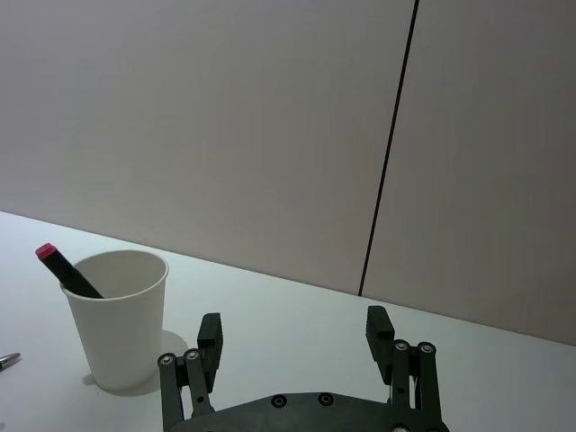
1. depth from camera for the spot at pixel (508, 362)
419 millimeters
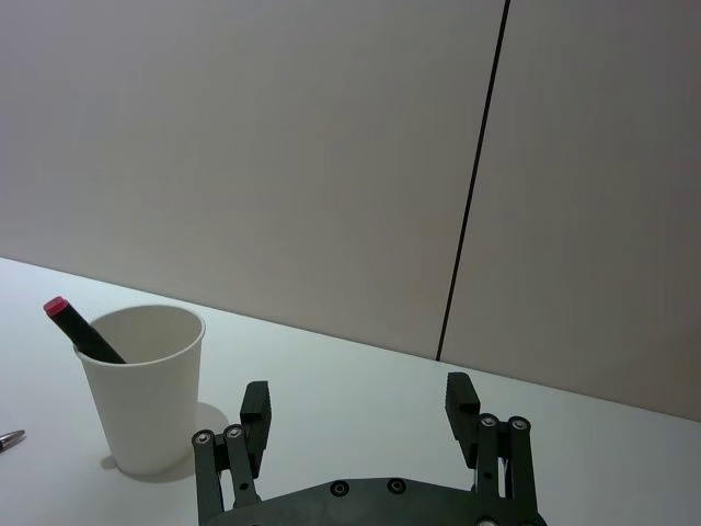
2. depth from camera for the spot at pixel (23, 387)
408 millimeters
